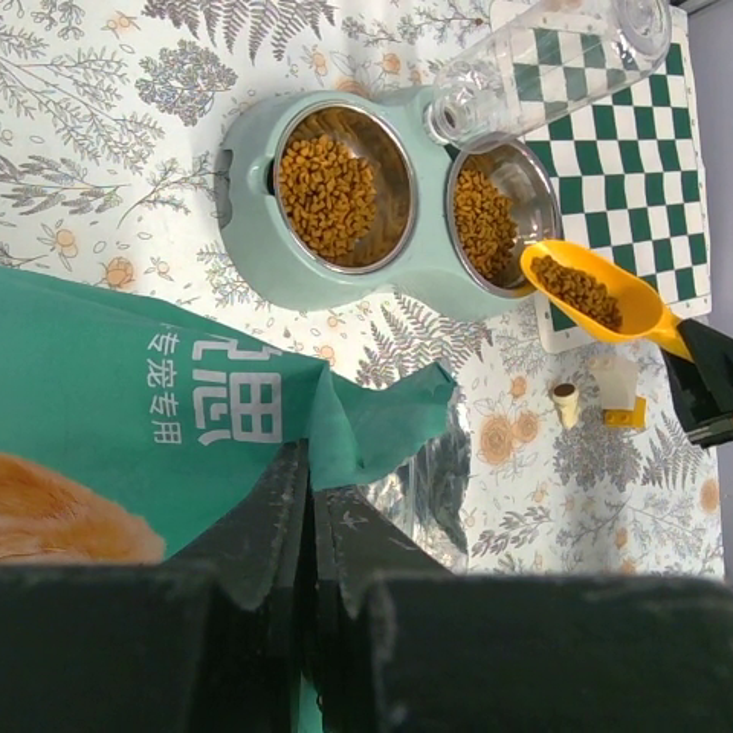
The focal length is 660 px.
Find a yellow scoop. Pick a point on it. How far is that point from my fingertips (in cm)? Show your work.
Where the fingertips would meet: at (309, 456), depth ≈ 14.9 cm
Yellow scoop: at (651, 321), depth ≈ 52.6 cm
Forward = object depth - fingertip depth = 52.6 - 14.9 = 37.7 cm
Right of the fingertips ≈ 26.9 cm
Down from the fingertips ≈ -6.1 cm
Total distance = sqrt(forward^2 + right^2 + down^2) = sqrt(37.7^2 + 26.9^2 + (-6.1)^2) = 46.7 cm
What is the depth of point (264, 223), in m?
0.433
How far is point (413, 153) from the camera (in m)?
0.487
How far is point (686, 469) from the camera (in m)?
0.755
